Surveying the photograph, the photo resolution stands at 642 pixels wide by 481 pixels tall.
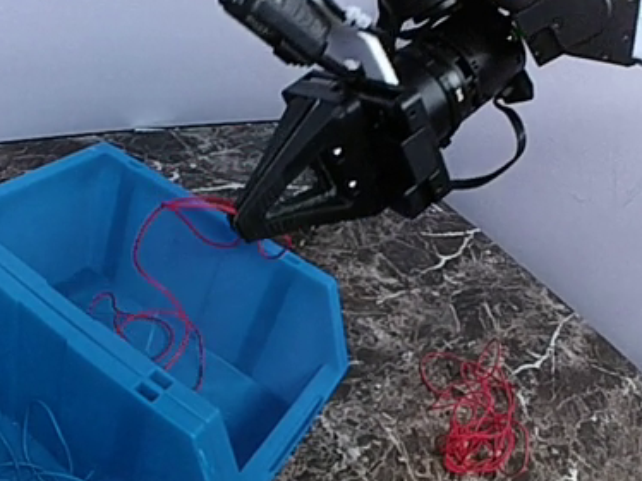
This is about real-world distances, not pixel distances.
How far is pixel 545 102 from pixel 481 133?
0.366 feet

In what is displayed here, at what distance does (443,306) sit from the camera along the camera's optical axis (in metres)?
0.609

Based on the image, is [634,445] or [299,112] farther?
[634,445]

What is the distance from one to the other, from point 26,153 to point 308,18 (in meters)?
0.423

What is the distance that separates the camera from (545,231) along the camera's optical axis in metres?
0.804

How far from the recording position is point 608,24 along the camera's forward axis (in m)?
0.287

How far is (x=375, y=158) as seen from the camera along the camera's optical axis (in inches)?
11.98

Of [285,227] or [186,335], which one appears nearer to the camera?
[285,227]

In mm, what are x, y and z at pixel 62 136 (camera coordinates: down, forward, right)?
(-124, 645, -305)

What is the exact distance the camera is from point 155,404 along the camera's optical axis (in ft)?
0.831

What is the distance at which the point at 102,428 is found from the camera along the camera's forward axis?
27.6cm

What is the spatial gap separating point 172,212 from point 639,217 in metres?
0.602

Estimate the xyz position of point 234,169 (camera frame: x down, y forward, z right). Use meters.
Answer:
(-0.084, 0.685, -0.102)

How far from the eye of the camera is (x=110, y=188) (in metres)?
0.418

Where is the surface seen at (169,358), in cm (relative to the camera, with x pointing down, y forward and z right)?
(8.7, 41.6, -11.0)

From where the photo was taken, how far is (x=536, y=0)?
293mm

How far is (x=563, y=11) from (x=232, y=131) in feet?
1.761

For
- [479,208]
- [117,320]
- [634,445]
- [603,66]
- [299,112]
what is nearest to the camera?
[299,112]

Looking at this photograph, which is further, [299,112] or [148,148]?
[148,148]

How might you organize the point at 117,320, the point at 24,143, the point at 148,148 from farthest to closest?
the point at 148,148 → the point at 24,143 → the point at 117,320

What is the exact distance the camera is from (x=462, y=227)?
2.530ft

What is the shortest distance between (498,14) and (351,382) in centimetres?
30.0

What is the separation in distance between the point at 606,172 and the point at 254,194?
60.2 cm
